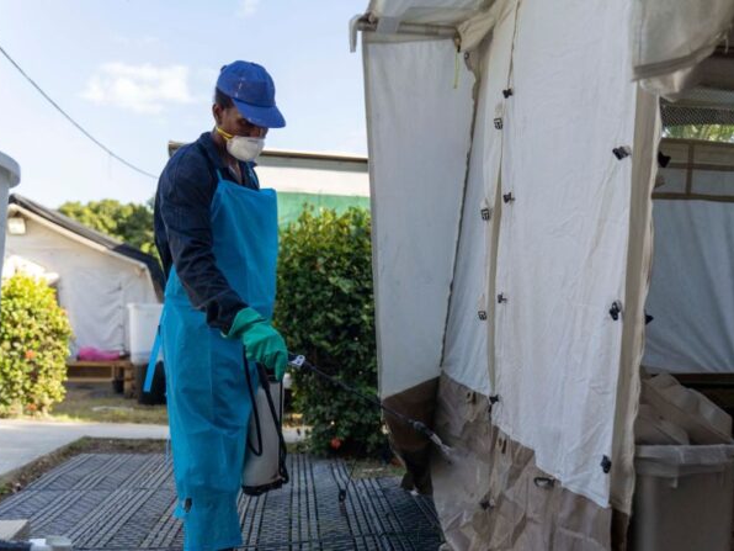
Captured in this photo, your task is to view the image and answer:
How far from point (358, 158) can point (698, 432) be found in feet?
25.6

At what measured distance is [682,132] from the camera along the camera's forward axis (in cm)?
425

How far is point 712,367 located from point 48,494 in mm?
4291

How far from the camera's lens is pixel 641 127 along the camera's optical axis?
2.12m

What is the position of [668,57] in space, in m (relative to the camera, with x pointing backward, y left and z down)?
(-1.75, -0.73, -0.53)

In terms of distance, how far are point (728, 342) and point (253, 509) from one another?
3.13 metres

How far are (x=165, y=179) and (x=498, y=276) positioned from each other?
1.51m

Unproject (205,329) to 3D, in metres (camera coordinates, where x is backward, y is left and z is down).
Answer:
(-2.62, 0.57, 0.19)

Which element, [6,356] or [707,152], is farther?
[6,356]

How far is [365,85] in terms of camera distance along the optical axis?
163 inches

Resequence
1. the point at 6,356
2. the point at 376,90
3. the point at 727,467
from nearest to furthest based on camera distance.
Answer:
the point at 727,467 → the point at 376,90 → the point at 6,356

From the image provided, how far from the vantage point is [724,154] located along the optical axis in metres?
4.33

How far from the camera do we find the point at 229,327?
2.42 meters

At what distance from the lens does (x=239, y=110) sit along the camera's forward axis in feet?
9.06

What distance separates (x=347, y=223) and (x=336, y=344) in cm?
99

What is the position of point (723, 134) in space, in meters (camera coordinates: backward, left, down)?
(-4.26, -2.10, -0.83)

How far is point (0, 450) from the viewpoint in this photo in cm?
603

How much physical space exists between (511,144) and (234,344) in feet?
5.00

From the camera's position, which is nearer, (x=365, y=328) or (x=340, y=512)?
(x=340, y=512)

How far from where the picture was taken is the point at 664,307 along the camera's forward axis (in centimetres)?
447

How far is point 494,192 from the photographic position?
3.43 metres

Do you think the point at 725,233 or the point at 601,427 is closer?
the point at 601,427

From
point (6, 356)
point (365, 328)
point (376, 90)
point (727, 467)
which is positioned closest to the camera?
point (727, 467)
